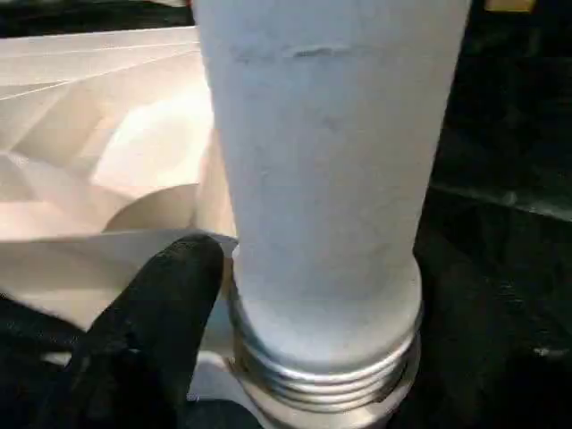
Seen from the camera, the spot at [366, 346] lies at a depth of 7.0 centimetres.
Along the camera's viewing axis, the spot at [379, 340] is 7.1 centimetres out.
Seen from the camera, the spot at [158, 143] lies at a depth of 29.1 centimetres.
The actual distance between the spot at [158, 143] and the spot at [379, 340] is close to 26.7 centimetres.
